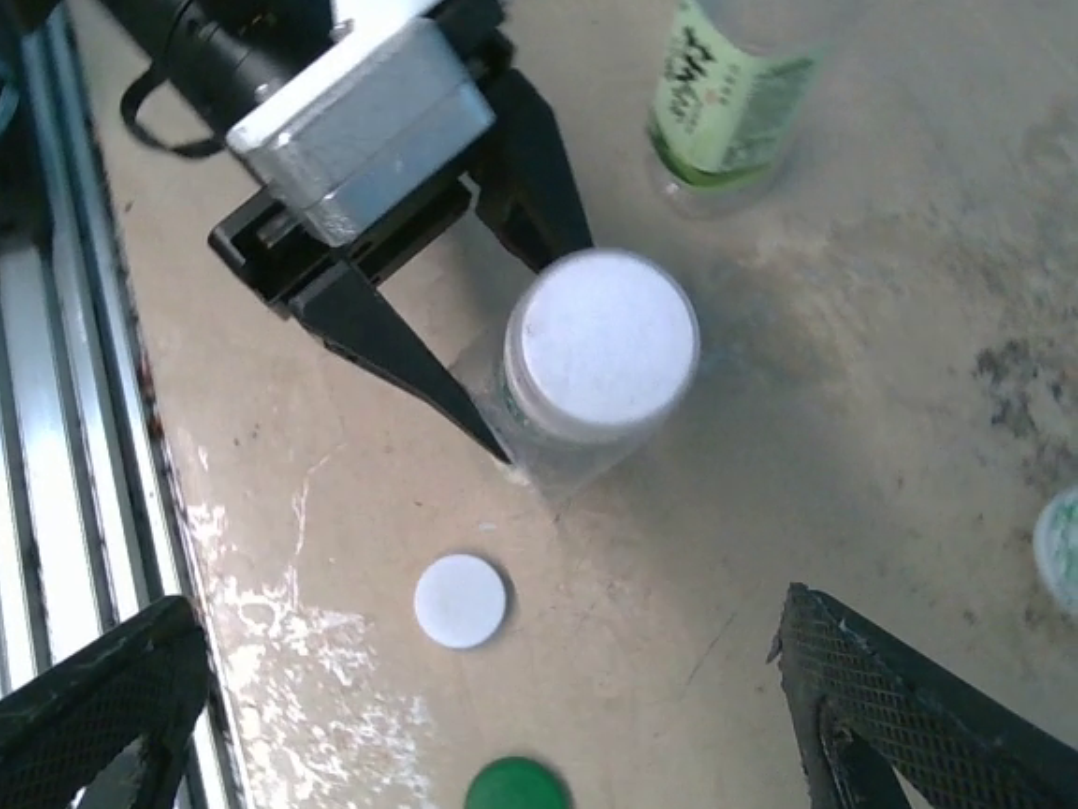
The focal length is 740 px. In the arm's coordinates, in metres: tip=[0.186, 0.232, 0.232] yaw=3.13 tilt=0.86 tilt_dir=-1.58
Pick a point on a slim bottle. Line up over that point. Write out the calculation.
Slim bottle: pixel (768, 2)
Going straight down, the gripper lands at: (492, 662)
Error right in the image ≈ 0.099 m
Error up in the image ≈ 0.217 m
Image right, in the arm's axes = (cos(yaw), sin(yaw)) = (cos(3.13), sin(3.13)) = (-1.000, 0.012)
Image up, in the arm's axes = (-sin(yaw), cos(yaw)) = (-0.012, -1.000)
Move = error right · image right + error up · image up = 0.099 · (-1.000, 0.012) + 0.217 · (-0.012, -1.000) = (-0.102, -0.216) m
New position = tip + move = (0.186, 0.232) + (-0.102, -0.216) = (0.084, 0.016) m
Length of the move = √((-0.102)² + (-0.216)²) = 0.239 m
Lined up already (within 0.02 m)? 0.239 ≥ 0.02, so no
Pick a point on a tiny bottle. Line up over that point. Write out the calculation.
Tiny bottle: pixel (573, 384)
Going straight down, the gripper lands at: (492, 662)
Error right in the image ≈ 0.016 m
Error up in the image ≈ 0.049 m
Image right, in the arm's axes = (cos(yaw), sin(yaw)) = (cos(3.13), sin(3.13)) = (-1.000, 0.012)
Image up, in the arm's axes = (-sin(yaw), cos(yaw)) = (-0.012, -1.000)
Move = error right · image right + error up · image up = 0.016 · (-1.000, 0.012) + 0.049 · (-0.012, -1.000) = (-0.017, -0.049) m
New position = tip + move = (0.186, 0.232) + (-0.017, -0.049) = (0.169, 0.183) m
Length of the move = √((-0.017)² + (-0.049)²) = 0.052 m
Lined up already (within 0.02 m)? 0.052 ≥ 0.02, so no
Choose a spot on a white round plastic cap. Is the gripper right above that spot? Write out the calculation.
White round plastic cap: pixel (461, 602)
Going straight down, the gripper lands at: (492, 662)
Error right in the image ≈ -0.013 m
Error up in the image ≈ 0.024 m
Image right, in the arm's axes = (cos(yaw), sin(yaw)) = (cos(3.13), sin(3.13)) = (-1.000, 0.012)
Image up, in the arm's axes = (-sin(yaw), cos(yaw)) = (-0.012, -1.000)
Move = error right · image right + error up · image up = -0.013 · (-1.000, 0.012) + 0.024 · (-0.012, -1.000) = (0.013, -0.024) m
New position = tip + move = (0.186, 0.232) + (0.013, -0.024) = (0.199, 0.208) m
Length of the move = √(0.013² + (-0.024)²) = 0.027 m
Lined up (within 0.02 m)? 0.027 ≥ 0.02, so no
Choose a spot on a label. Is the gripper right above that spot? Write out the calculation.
Label: pixel (727, 103)
Going straight down, the gripper lands at: (492, 662)
Error right in the image ≈ 0.098 m
Error up in the image ≈ 0.212 m
Image right, in the arm's axes = (cos(yaw), sin(yaw)) = (cos(3.13), sin(3.13)) = (-1.000, 0.012)
Image up, in the arm's axes = (-sin(yaw), cos(yaw)) = (-0.012, -1.000)
Move = error right · image right + error up · image up = 0.098 · (-1.000, 0.012) + 0.212 · (-0.012, -1.000) = (-0.101, -0.211) m
New position = tip + move = (0.186, 0.232) + (-0.101, -0.211) = (0.085, 0.021) m
Length of the move = √((-0.101)² + (-0.211)²) = 0.234 m
Lined up (within 0.02 m)? 0.234 ≥ 0.02, so no
